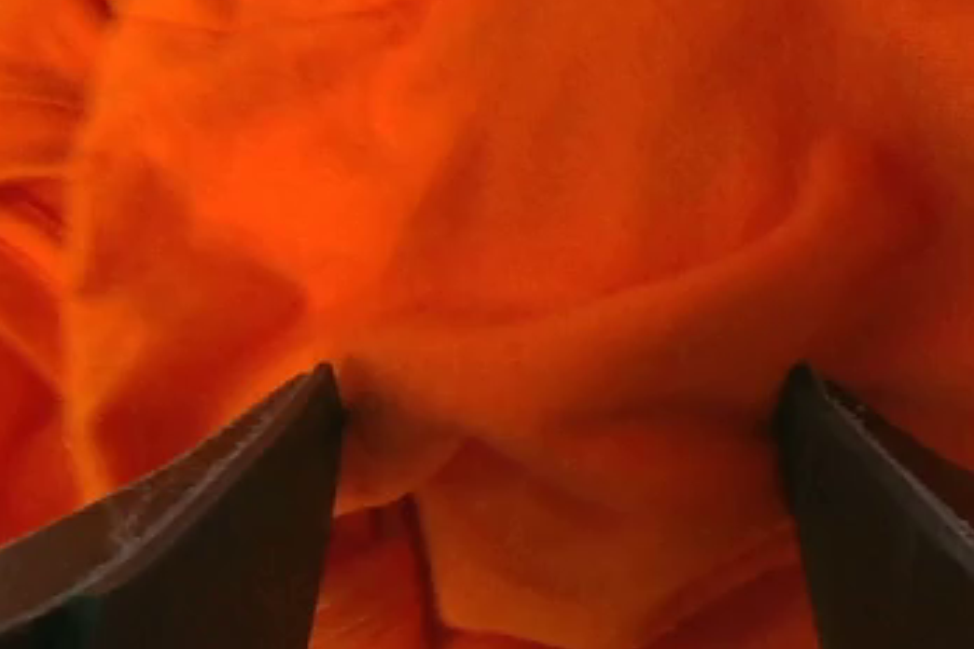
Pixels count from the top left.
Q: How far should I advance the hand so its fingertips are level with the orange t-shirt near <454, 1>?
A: 3.7 cm.
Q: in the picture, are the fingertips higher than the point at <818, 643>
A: Yes.
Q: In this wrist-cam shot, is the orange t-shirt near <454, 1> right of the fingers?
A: No.
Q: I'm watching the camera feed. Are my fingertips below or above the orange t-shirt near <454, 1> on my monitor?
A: Below.
